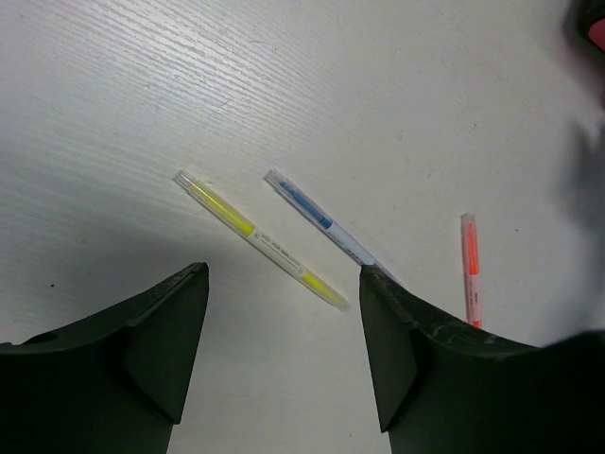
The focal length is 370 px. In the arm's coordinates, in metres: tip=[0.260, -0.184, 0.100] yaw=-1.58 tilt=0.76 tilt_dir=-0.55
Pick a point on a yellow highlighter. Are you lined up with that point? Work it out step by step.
Yellow highlighter: pixel (260, 239)
Going straight down, the gripper lands at: (225, 226)
Error right in the picture ≈ 0.022 m
Error up in the picture ≈ -0.011 m
Picture right, in the arm's axes = (cos(yaw), sin(yaw)) = (cos(-1.58), sin(-1.58)) = (-0.009, -1.000)
Picture up, in the arm's axes = (-sin(yaw), cos(yaw)) = (1.000, -0.009)
Move = error right × picture right + error up × picture up = 0.022 × (-0.009, -1.000) + (-0.011) × (1.000, -0.009) = (-0.011, -0.022) m
Goal = tip + move = (0.260, -0.184) + (-0.011, -0.022) = (0.249, -0.206) m
Distance to move = √((-0.011)² + (-0.022)²) = 0.025 m
Lined up (within 0.02 m)? 0.025 ≥ 0.02, so no
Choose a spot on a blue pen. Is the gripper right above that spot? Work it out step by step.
Blue pen: pixel (319, 218)
Going straight down, the gripper lands at: (225, 226)
Error right in the picture ≈ 0.062 m
Error up in the picture ≈ 0.001 m
Picture right, in the arm's axes = (cos(yaw), sin(yaw)) = (cos(-1.58), sin(-1.58)) = (-0.009, -1.000)
Picture up, in the arm's axes = (-sin(yaw), cos(yaw)) = (1.000, -0.009)
Move = error right × picture right + error up × picture up = 0.062 × (-0.009, -1.000) + 0.001 × (1.000, -0.009) = (0.000, -0.062) m
Goal = tip + move = (0.260, -0.184) + (0.000, -0.062) = (0.260, -0.246) m
Distance to move = √(0.000² + (-0.062)²) = 0.062 m
Lined up (within 0.02 m)? 0.062 ≥ 0.02, so no
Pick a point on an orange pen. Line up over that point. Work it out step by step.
Orange pen: pixel (470, 268)
Going straight down, the gripper lands at: (225, 226)
Error right in the picture ≈ 0.207 m
Error up in the picture ≈ -0.057 m
Picture right, in the arm's axes = (cos(yaw), sin(yaw)) = (cos(-1.58), sin(-1.58)) = (-0.009, -1.000)
Picture up, in the arm's axes = (-sin(yaw), cos(yaw)) = (1.000, -0.009)
Move = error right × picture right + error up × picture up = 0.207 × (-0.009, -1.000) + (-0.057) × (1.000, -0.009) = (-0.059, -0.206) m
Goal = tip + move = (0.260, -0.184) + (-0.059, -0.206) = (0.201, -0.390) m
Distance to move = √((-0.059)² + (-0.206)²) = 0.214 m
Lined up before the move (within 0.02 m)? 0.214 ≥ 0.02, so no
